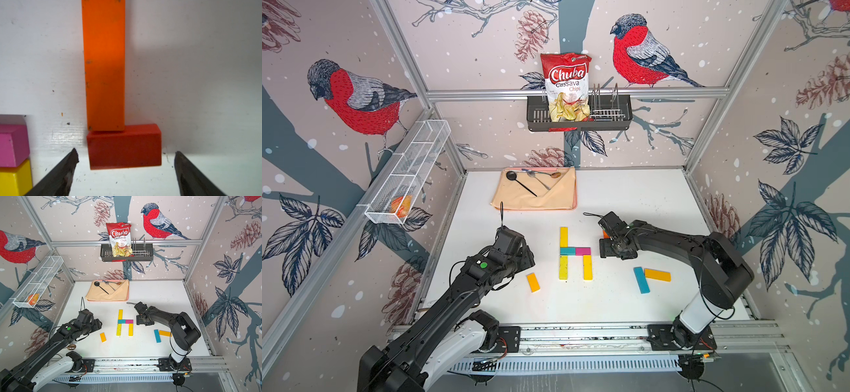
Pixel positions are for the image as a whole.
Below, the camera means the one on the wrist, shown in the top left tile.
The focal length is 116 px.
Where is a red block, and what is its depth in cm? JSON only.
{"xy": [123, 147], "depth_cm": 9.3}
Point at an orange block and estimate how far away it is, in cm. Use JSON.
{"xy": [104, 61], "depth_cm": 8.4}
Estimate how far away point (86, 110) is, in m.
0.09
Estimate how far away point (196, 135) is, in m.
0.11
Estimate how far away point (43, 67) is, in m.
0.10
